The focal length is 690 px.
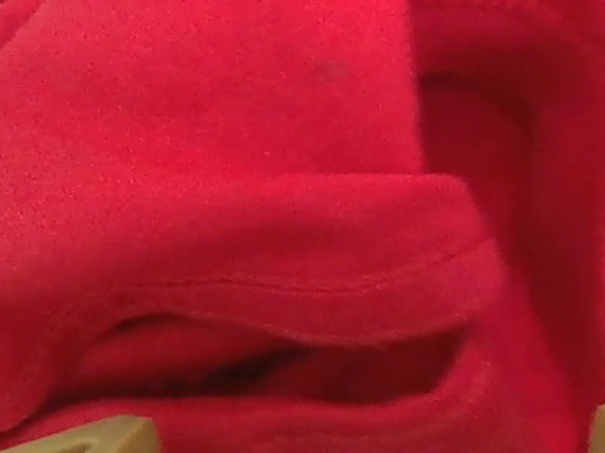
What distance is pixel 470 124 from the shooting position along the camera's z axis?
0.125 m

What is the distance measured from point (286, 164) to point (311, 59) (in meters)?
0.014

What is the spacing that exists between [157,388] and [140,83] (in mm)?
49

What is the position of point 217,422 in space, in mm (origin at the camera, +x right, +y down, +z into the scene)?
(-12, 29, 104)

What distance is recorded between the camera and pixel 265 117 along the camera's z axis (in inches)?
3.62

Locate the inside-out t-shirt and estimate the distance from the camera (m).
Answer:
(212, 124), 0.092 m

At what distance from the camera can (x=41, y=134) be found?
0.094 metres

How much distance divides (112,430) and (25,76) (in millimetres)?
48

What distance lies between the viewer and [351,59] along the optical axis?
9.0 cm

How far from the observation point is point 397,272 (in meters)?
0.090

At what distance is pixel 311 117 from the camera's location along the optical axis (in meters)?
0.091

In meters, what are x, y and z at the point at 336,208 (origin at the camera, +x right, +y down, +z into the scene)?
(0.004, -0.002, 0.088)

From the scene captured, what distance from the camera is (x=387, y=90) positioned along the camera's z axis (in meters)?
0.090

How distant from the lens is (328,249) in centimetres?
9.0
